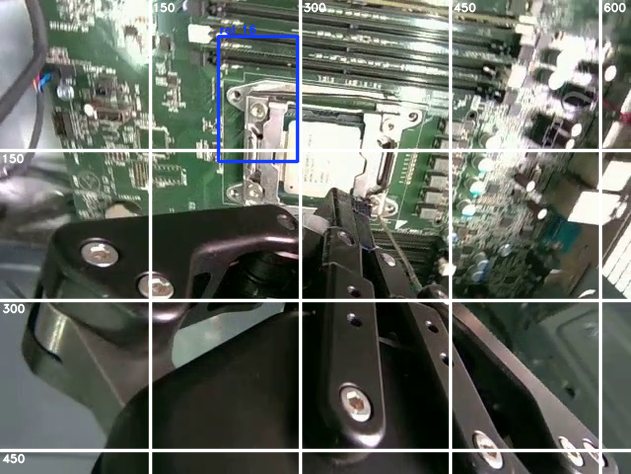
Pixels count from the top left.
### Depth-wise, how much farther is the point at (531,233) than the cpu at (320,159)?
35 mm

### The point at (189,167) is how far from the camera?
222 mm

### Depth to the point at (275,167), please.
215 mm

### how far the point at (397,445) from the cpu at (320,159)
165 mm

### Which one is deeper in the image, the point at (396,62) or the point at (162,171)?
the point at (162,171)

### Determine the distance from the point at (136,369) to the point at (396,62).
181 mm

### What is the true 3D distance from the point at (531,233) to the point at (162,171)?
231 mm

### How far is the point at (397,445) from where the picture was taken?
68 mm

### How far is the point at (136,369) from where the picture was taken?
67 mm

